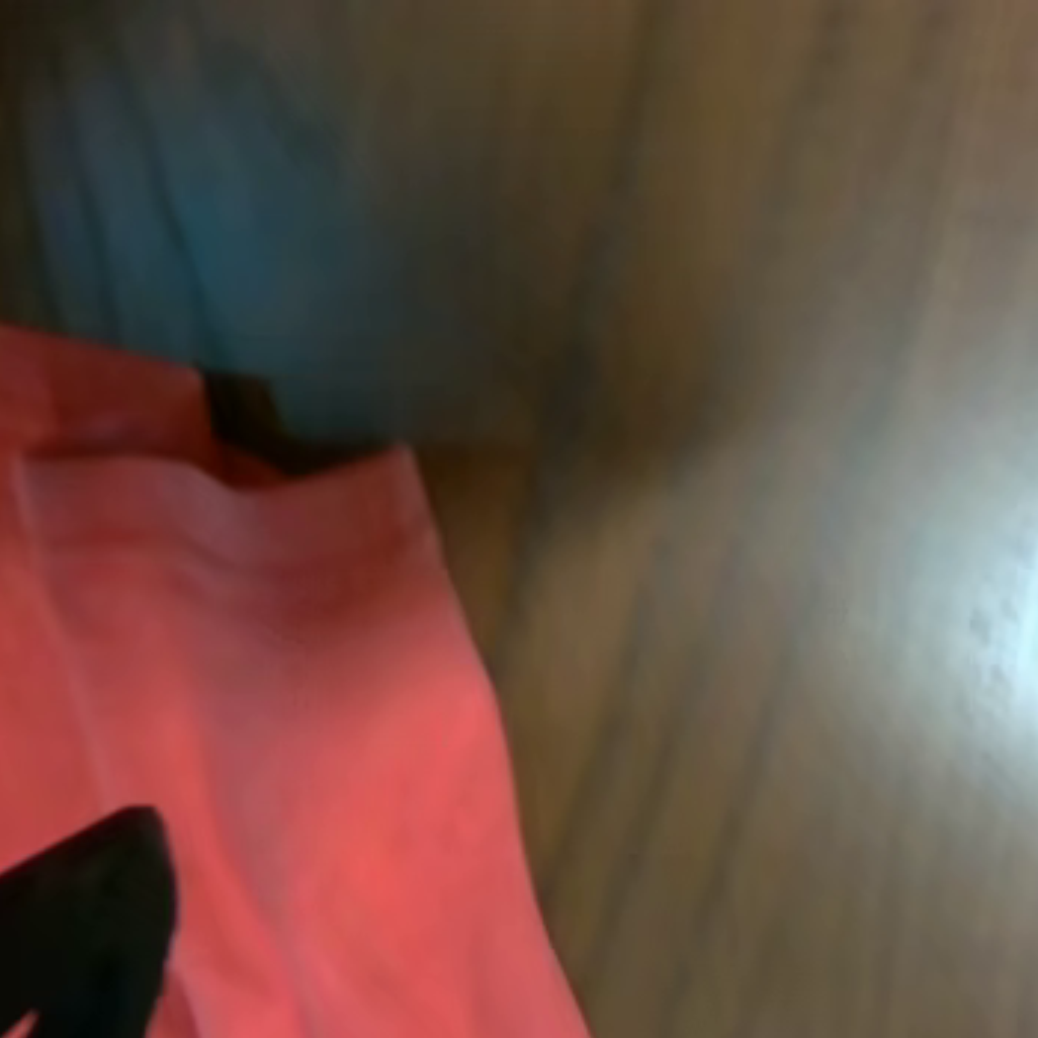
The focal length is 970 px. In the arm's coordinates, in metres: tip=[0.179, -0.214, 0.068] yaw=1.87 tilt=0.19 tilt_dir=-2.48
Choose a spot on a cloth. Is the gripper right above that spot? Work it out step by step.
Cloth: pixel (48, 624)
Going straight down, the gripper lands at: (662, 614)
Gap right in the picture ≈ -0.117 m
Gap up in the picture ≈ -0.006 m
Picture right, in the arm's axes = (cos(yaw), sin(yaw)) = (cos(1.87), sin(1.87)) = (-0.295, 0.956)
Picture up, in the arm's axes = (-sin(yaw), cos(yaw)) = (-0.956, -0.295)
Move = gap right · picture right + gap up · picture up = -0.117 · (-0.295, 0.956) + (-0.006) · (-0.956, -0.295) = (0.040, -0.110) m
Goal = tip + move = (0.179, -0.214) + (0.040, -0.110) = (0.219, -0.324) m
Length of the move = √(0.040² + (-0.110)²) = 0.117 m
Lined up (within 0.02 m)? 0.117 ≥ 0.02, so no
